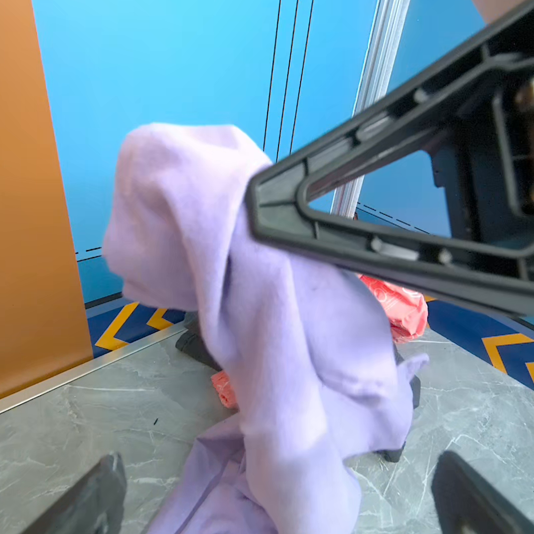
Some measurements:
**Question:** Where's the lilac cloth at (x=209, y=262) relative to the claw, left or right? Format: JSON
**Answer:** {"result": "left"}

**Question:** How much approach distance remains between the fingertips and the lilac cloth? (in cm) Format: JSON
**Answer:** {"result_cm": 3.9}

